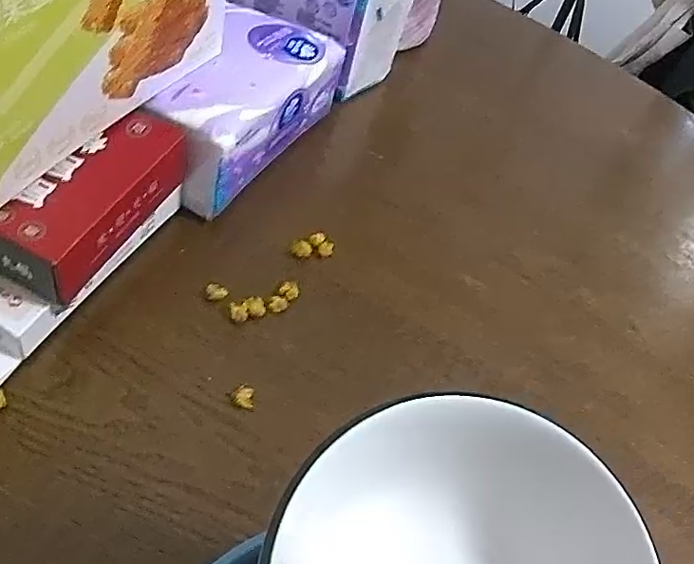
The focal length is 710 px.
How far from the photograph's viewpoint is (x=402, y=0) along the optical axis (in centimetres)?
46.7

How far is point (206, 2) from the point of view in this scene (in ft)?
1.17

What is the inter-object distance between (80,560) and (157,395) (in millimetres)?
89

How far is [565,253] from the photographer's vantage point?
0.47m

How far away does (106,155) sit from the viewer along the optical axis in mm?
342

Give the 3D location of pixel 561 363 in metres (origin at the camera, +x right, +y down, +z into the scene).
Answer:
(0.128, 0.044, 0.408)

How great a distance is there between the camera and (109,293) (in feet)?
1.18

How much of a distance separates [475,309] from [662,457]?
0.472ft

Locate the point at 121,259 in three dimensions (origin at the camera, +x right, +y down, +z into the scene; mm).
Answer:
(-118, -14, 364)

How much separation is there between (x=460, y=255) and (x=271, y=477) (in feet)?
0.63

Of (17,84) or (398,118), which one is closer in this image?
(17,84)

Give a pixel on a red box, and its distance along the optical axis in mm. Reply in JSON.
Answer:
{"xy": [87, 198], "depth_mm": 321}

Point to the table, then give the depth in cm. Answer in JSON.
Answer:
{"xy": [609, 284], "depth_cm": 46.3}

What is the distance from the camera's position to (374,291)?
403mm

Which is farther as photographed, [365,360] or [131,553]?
[365,360]

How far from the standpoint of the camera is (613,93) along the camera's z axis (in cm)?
63.8

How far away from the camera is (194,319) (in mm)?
362

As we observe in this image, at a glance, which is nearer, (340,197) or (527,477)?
(527,477)

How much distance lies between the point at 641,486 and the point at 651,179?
0.29 meters
